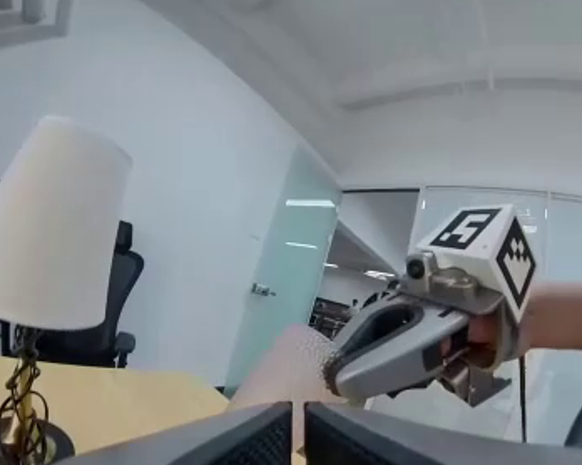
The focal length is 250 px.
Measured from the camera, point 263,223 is 2.05 m away.
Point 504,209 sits 0.16 m from the camera.
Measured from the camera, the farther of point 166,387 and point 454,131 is point 454,131.
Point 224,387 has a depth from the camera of 1.74 m.
